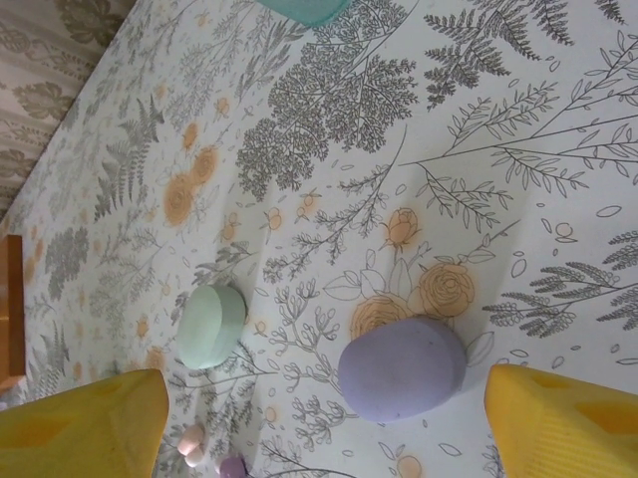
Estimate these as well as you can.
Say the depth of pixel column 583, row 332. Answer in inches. 6.0 in.
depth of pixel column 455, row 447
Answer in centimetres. 17.6 cm.
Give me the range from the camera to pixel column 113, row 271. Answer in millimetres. 393 mm.
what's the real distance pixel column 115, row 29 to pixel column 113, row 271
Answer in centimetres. 30.2 cm.
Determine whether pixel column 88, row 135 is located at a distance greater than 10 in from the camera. Yes.
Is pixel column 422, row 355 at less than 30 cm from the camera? Yes.
